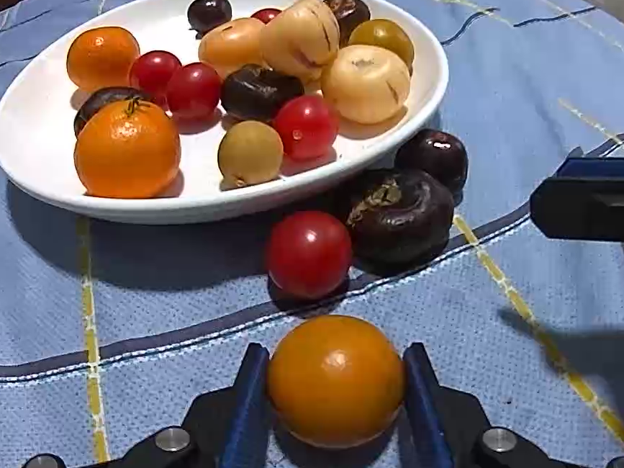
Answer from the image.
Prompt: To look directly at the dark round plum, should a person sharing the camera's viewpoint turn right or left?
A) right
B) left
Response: A

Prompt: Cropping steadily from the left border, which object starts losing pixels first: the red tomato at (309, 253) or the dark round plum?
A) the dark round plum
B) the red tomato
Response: B

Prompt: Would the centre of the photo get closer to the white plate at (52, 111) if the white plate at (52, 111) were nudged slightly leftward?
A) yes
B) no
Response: B

